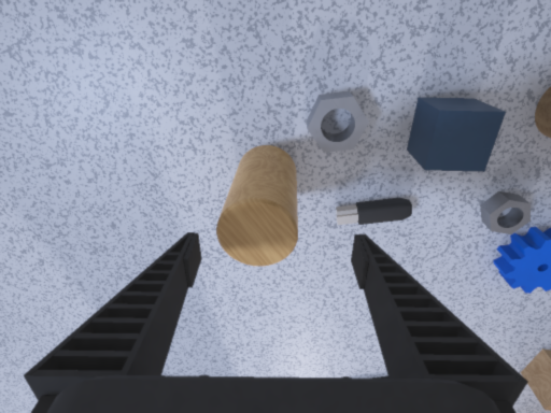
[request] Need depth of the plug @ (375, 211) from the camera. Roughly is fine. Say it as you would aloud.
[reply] Two hundred twenty-eight millimetres.
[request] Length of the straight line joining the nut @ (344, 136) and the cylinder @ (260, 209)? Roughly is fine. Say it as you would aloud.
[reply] Eighty-five millimetres.
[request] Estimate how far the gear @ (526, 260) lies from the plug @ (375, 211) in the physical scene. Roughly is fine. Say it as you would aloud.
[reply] One hundred twenty millimetres.
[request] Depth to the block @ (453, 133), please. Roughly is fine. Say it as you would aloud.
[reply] One hundred seventy-eight millimetres.
